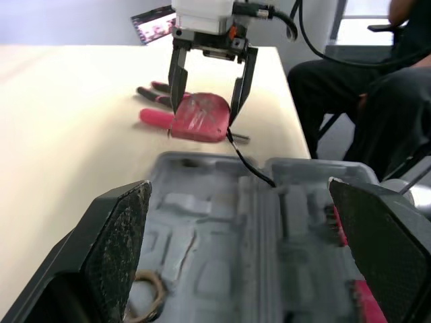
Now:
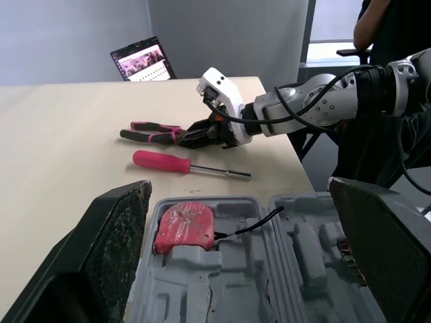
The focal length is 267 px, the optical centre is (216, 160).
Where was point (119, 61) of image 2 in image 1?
[140, 26]
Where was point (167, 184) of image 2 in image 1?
[170, 140]
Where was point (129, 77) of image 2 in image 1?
[149, 43]
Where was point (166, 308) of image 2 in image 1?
[153, 244]
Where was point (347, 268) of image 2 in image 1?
[329, 230]
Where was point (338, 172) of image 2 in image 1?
[351, 152]
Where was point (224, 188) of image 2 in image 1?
[223, 147]
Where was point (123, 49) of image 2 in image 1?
[145, 14]
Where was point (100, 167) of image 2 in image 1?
[110, 121]
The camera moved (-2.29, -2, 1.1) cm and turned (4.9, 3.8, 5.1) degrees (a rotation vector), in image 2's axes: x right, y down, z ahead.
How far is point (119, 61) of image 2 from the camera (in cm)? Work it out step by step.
Match in image 1: (140, 26)
Lens distortion: small
With the camera's turn undone = (140, 26) rotated by (-4.9, -3.8, -5.1) degrees = (113, 59)
Parallax in x = 113 − 119 = -6 px, too small to triangulate
Depth ≈ 90.9 cm
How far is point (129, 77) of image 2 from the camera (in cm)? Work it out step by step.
Match in image 1: (149, 43)
Lens distortion: small
With the camera's turn undone = (149, 43) rotated by (-4.9, -3.8, -5.1) degrees = (123, 74)
Parallax in x = 123 − 129 = -6 px, too small to triangulate
Depth ≈ 93.9 cm
